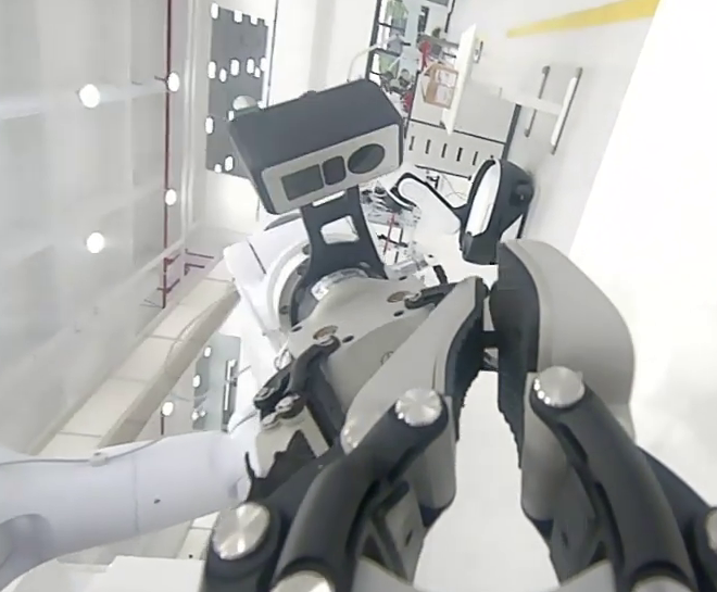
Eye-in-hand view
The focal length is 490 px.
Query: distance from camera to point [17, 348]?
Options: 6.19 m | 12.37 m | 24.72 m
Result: 6.19 m
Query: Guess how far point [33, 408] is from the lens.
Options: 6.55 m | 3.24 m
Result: 6.55 m
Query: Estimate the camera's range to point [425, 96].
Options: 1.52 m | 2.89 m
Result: 2.89 m
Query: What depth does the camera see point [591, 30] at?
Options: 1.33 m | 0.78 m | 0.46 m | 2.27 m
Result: 2.27 m
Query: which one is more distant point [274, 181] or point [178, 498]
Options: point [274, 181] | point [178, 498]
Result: point [178, 498]
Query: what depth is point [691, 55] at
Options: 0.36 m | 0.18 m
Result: 0.36 m
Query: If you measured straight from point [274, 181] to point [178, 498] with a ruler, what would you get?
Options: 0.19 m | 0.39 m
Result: 0.39 m
